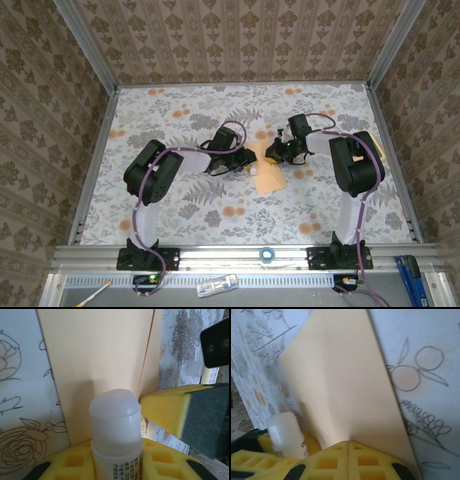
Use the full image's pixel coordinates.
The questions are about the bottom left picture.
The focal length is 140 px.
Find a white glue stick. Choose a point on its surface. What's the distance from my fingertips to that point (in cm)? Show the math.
Where the fingertips would meet: pixel (118, 445), depth ≈ 9.4 cm
White glue stick: pixel (115, 427), depth ≈ 5.3 cm
Forward = object depth - fingertip depth = 5.3 - 9.4 = -4.1 cm
Right of the fingertips ≈ -0.2 cm
Down from the fingertips ≈ -2.2 cm
Total distance = √(forward² + right² + down²) = √((-4.1)² + (-0.2)² + (-2.2)²) = 4.7 cm
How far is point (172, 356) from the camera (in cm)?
17.3
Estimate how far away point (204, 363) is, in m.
0.153
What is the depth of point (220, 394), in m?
0.101
